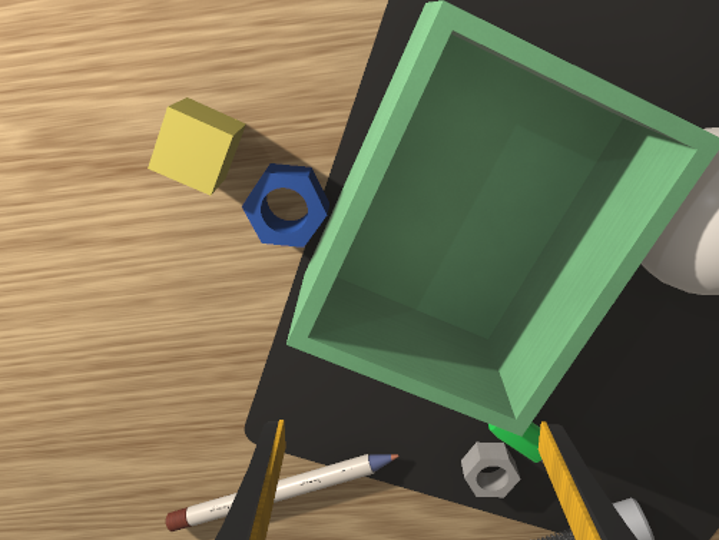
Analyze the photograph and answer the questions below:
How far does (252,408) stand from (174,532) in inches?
4.11

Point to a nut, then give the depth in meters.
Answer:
(277,225), 0.269 meters

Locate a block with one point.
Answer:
(196, 145)

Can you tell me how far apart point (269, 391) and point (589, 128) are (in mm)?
200

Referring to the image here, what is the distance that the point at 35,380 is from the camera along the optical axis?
318mm

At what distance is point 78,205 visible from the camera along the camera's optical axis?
0.279 meters

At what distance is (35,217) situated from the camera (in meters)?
0.281

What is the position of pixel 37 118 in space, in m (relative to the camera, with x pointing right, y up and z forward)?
(-0.141, 0.066, 0.263)

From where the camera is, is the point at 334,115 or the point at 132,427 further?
the point at 132,427

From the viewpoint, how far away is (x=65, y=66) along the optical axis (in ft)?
0.835

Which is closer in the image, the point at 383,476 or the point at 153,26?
the point at 153,26

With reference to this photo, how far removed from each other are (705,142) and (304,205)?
0.525 ft

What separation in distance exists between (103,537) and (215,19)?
30.2cm

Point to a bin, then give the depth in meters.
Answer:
[490,221], 0.274 meters

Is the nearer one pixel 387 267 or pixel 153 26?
pixel 153 26

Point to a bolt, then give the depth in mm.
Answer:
(628, 513), 324 mm

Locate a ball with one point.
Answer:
[696,234]

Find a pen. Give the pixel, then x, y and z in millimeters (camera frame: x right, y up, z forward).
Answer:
(284, 490), at (-41, -121, 330)

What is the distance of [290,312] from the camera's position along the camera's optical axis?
29.8 cm

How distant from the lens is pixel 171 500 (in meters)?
0.349

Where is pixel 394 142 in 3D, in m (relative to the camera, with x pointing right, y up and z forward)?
(0.011, 0.042, 0.197)

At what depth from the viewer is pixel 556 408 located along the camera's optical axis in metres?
0.317

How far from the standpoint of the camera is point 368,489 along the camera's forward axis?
0.342m
